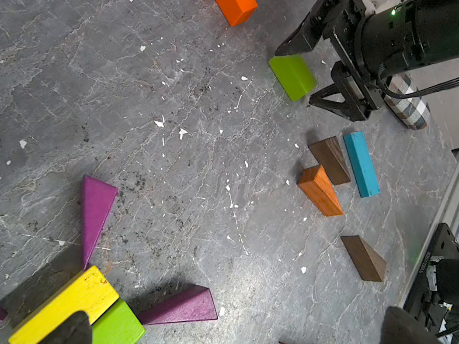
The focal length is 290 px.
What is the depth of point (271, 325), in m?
0.302
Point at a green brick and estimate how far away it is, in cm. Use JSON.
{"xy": [294, 74], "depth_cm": 36.7}
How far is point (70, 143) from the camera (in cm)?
24.2
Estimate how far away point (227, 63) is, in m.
0.347
